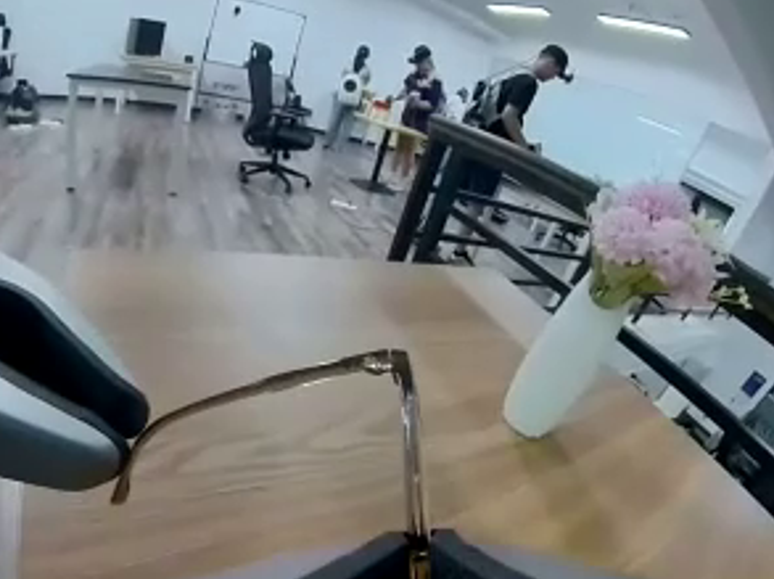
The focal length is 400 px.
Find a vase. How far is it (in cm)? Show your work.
Pixel: (563, 363)
Edges: (533, 343), (590, 381)
Apparent size = sqrt((590 - 533)^2 + (381 - 343)^2) = 69 px
Actual size: about 7.1 cm
Distance from the camera = focal length * actual size / apparent size = 400 * 7.1 / 69 = 41.2 cm
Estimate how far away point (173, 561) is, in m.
0.213
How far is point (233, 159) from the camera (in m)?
3.512
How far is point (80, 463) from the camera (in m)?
0.108
